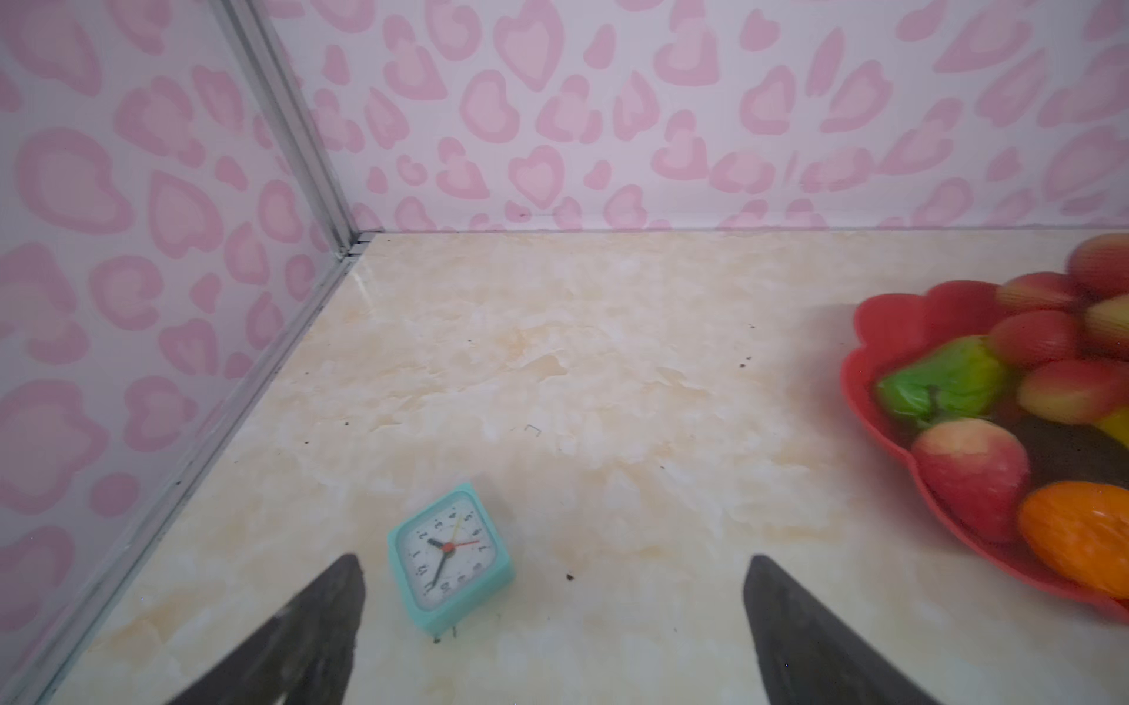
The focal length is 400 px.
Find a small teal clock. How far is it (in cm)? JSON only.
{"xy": [448, 554], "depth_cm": 23.8}
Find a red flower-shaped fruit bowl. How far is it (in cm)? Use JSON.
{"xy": [903, 324], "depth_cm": 31.7}
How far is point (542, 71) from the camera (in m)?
0.434
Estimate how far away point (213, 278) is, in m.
0.411
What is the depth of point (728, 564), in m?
0.249
